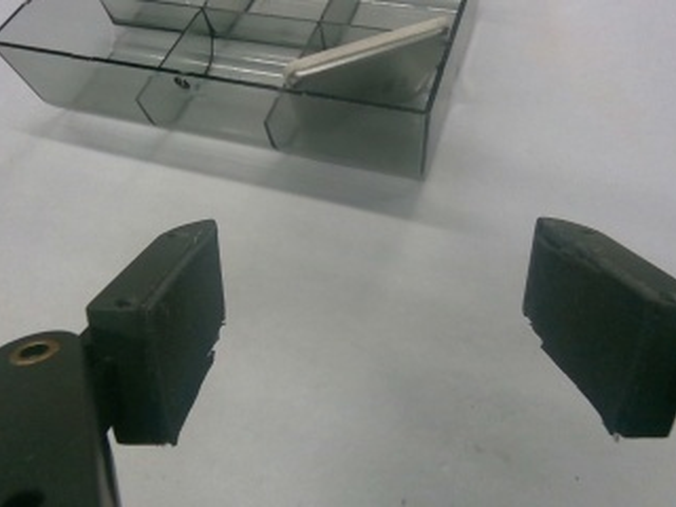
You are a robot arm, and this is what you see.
estimated depth of the box at column 235, row 96: 16.5 cm.
estimated depth of the spot at column 167, row 472: 14.4 cm.
estimated depth of the spot at column 36, row 254: 18.9 cm.
estimated depth of the stick at column 366, row 47: 14.8 cm.
estimated depth of the spot at column 472, row 28: 22.3 cm.
estimated depth of the spot at column 282, row 136: 17.8 cm.
